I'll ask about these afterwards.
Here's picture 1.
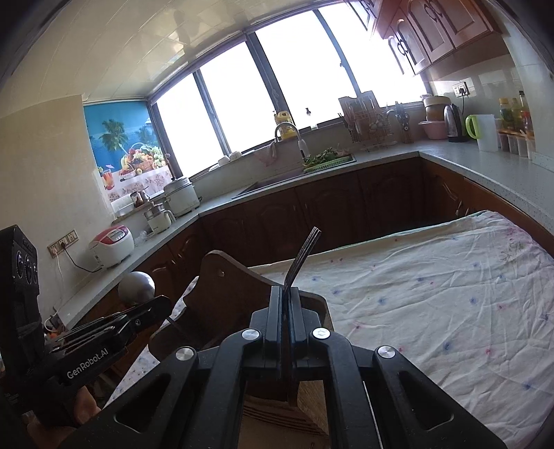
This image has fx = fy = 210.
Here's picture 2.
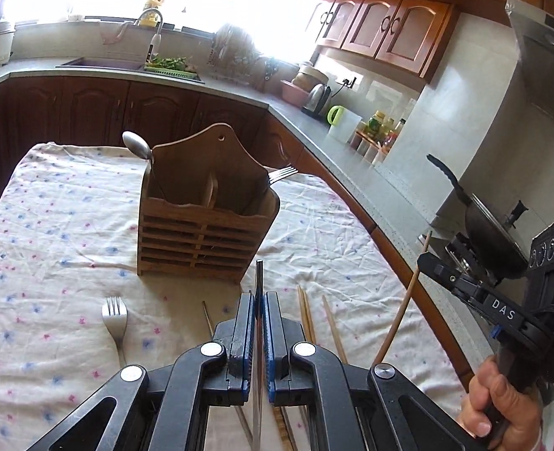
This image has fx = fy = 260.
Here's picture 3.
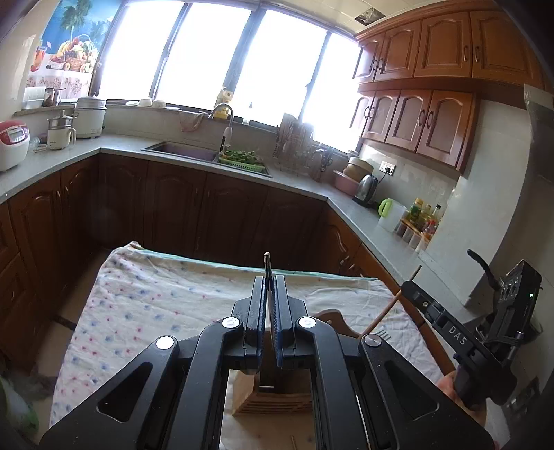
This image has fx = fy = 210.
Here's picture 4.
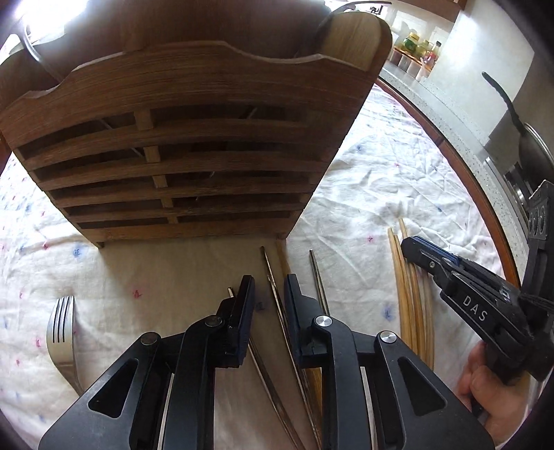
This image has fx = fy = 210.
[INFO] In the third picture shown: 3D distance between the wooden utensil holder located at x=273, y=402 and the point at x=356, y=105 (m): 1.9
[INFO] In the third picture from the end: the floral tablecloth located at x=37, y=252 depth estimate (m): 0.2
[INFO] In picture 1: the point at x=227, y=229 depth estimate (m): 1.4
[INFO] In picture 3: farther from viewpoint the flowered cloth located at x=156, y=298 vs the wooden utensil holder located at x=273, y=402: flowered cloth
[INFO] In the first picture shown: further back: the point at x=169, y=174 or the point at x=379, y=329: point at x=169, y=174
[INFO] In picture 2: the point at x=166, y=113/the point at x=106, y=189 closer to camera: point at x=106, y=189
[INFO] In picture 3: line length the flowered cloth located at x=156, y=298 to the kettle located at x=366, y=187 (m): 1.4
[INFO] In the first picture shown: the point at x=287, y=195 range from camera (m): 1.2
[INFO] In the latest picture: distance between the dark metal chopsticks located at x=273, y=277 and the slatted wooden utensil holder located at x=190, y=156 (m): 0.1
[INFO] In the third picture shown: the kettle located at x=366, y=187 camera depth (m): 1.3
